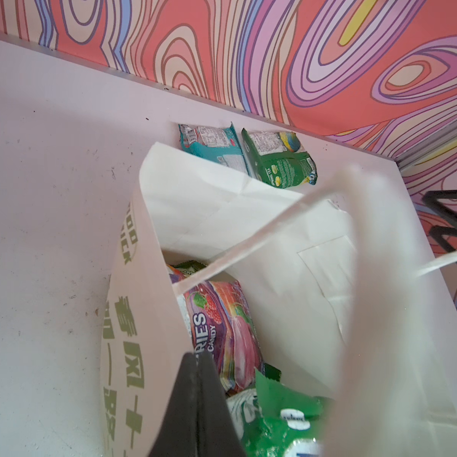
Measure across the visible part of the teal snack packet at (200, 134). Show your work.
True span ≈ 13.0 cm
Opposite edges: (178, 126), (242, 150)
Span in pixels = √((242 - 178)² + (150 - 126)²) = 68 px
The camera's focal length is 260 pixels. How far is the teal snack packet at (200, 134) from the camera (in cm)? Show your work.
Distance = focal length · true span / span in pixels = 260 · 13.0 / 68 = 49.7 cm
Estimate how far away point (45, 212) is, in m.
0.35
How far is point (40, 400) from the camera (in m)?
0.28
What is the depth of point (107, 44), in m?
0.48
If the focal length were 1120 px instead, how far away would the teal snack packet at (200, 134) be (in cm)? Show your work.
Distance = focal length · true span / span in pixels = 1120 · 13.0 / 68 = 214.1 cm
